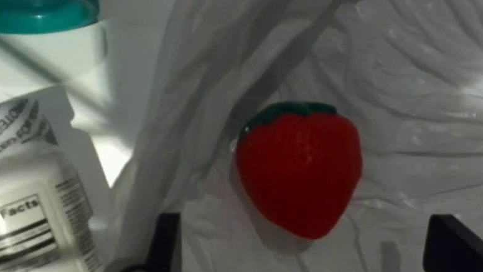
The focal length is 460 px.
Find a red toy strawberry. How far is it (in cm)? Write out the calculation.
Location: (299, 147)
Opposite edges: (269, 220), (326, 105)
Span in the image = sqrt((326 - 269)**2 + (220 - 105)**2) = 128 px
Actual span ~ 4.6 cm
Distance = focal length * actual span / span in the image = 460 * 4.6 / 128 = 16.5 cm
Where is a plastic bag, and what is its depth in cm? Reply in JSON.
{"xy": [445, 37], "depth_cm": 18.0}
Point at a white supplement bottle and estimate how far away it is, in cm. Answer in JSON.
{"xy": [14, 205], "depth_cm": 14.3}
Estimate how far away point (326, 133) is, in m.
0.155
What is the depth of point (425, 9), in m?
0.179
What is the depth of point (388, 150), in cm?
18.6
